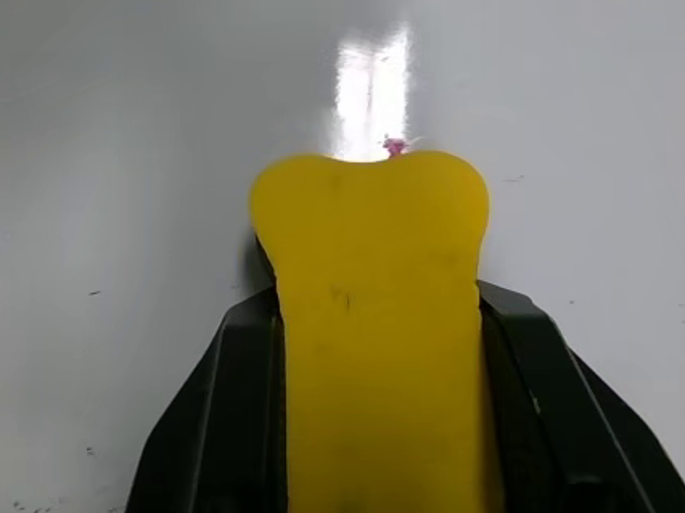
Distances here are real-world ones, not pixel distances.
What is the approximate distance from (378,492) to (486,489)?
1.3 centimetres

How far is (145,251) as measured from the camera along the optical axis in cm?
10.3

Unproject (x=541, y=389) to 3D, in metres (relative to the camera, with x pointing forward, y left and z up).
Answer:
(0.073, -0.023, -0.015)

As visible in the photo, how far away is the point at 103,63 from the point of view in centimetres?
10.9

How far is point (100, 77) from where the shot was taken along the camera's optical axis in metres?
0.108

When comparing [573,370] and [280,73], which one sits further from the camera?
[280,73]

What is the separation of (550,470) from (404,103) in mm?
71

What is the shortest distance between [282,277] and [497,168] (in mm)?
50

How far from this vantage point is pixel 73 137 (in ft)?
0.346

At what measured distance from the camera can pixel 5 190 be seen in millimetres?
102

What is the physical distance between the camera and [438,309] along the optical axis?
8.5 cm

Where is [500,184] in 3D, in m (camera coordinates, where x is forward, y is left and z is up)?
(0.114, -0.028, 0.013)

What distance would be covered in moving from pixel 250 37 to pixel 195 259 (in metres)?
0.042

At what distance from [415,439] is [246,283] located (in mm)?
40

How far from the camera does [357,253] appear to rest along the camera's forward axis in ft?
0.286

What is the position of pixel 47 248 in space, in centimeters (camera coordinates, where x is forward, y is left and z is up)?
(10.1, 4.8, 0.1)

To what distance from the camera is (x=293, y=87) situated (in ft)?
0.371

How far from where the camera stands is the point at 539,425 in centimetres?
6.9

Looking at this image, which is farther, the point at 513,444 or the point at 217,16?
the point at 217,16

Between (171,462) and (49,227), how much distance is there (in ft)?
0.182

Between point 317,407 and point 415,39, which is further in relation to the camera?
point 415,39
